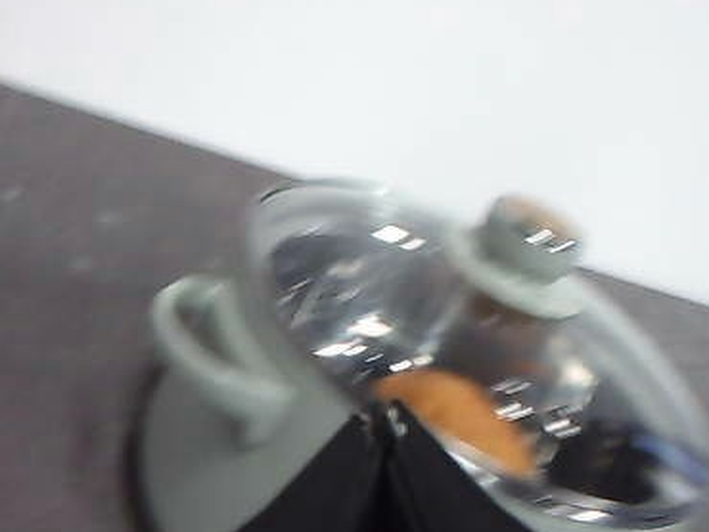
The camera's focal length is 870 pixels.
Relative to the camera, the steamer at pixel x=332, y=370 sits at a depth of 311 millimetres.
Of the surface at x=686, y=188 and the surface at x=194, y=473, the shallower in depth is the surface at x=194, y=473.
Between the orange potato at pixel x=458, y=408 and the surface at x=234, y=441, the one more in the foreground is the surface at x=234, y=441.
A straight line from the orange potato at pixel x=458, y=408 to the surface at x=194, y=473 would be 119 millimetres long.
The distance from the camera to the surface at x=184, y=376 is 309 millimetres.
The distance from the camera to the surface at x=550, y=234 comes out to 368 millimetres.
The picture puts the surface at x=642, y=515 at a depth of 325 millimetres.
